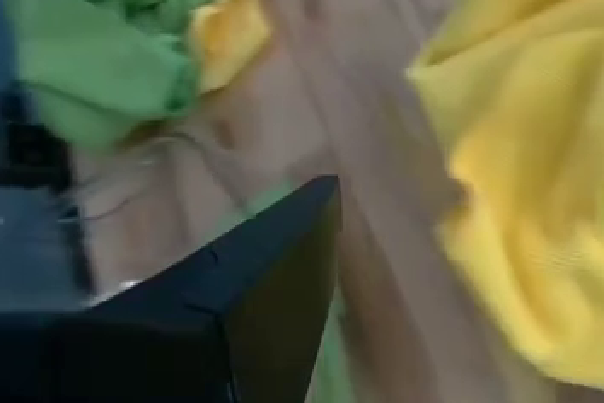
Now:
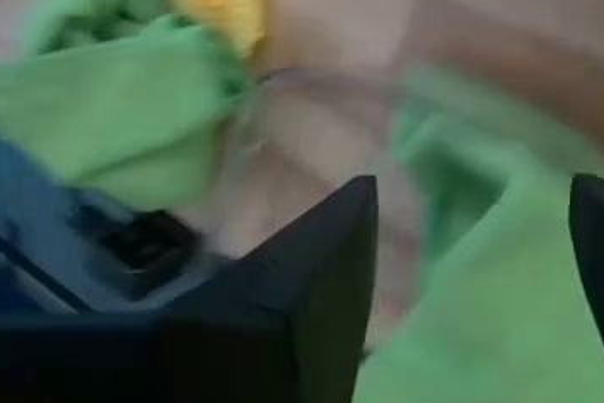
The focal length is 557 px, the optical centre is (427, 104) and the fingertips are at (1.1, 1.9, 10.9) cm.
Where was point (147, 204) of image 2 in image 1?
[58, 130]
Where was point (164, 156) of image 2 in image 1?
[95, 112]
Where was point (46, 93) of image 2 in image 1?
[64, 22]
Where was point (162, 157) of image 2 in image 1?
[93, 112]
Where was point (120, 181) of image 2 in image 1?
[53, 103]
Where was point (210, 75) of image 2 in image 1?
[168, 90]
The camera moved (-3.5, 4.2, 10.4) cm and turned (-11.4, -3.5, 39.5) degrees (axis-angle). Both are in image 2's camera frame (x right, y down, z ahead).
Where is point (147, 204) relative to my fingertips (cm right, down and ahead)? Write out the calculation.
Same point in image 1: (58, 130)
Lens distortion: small, but the shift is too small to rely on once the turn is undone
Depth ≈ 31.0 cm
Right of the camera = (x - centre x) · depth / focal length = (147 - 427) · 31.0 / 557 = -15.6 cm
Down from the camera = (y - centre y) · depth / focal length = (204 - 104) · 31.0 / 557 = 5.6 cm
From the fingertips = (right, down, depth) - fingertips = (-15.6, 5.6, 31.0) - (1.1, 1.9, 10.9) = (-16.7, 3.7, 20.1) cm
Is that point where the fingertips would close? no
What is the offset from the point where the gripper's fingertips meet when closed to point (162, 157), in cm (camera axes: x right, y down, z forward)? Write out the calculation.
Same point in image 1: (93, 112)
Lens distortion: small
With the camera's turn undone = (93, 112) rotated by (11.4, 3.5, -39.5) degrees = (183, 201)
Disparity in y = 201 - 157 = 44 px
Pixels from centre = 201 - 104 = 97 px
Depth = (focal length · move down - pixels from centre · move ahead) / disparity = (557 · 4.2 - 97 · 10.4) / 44 = (2339.4 - 1008.8) / 44 = 1330.6 / 44 = 30.2 cm
Right of the camera = (x - centre x) · depth / focal length = (162 - 427) · 30.2 / 557 = -14.4 cm
Down from the camera = (y - centre y) · depth / focal length = (157 - 104) · 30.2 / 557 = 2.9 cm
From the fingertips = (right, down, depth) - fingertips = (-14.4, 2.9, 30.2) - (1.1, 1.9, 10.9) = (-15.5, 1.0, 19.3) cm
Is that point where the fingertips would close? no
